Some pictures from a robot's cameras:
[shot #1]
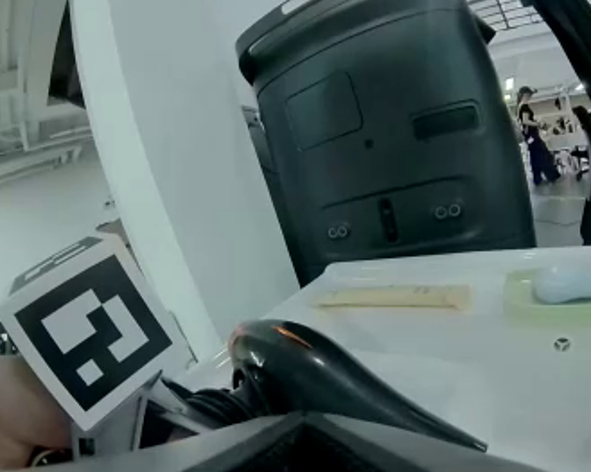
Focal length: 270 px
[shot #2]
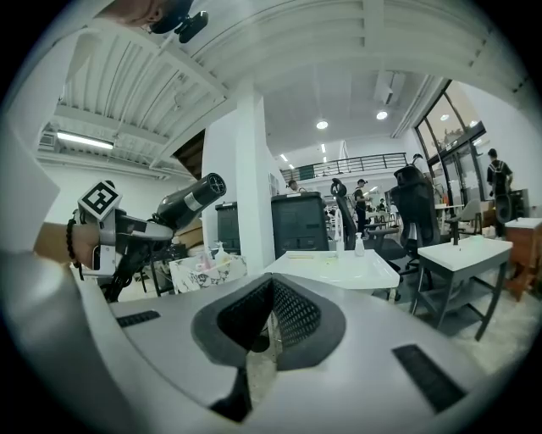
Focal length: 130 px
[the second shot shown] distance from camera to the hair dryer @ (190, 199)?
0.210 metres.
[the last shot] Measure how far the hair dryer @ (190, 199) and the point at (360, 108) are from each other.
6.511 metres.
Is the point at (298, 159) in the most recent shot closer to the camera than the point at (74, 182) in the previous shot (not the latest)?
No.
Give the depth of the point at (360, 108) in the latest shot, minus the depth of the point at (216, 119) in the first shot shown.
3.137 metres.
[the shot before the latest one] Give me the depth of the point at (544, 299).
0.210 metres.
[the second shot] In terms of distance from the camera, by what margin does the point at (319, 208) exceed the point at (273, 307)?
1.115 metres.
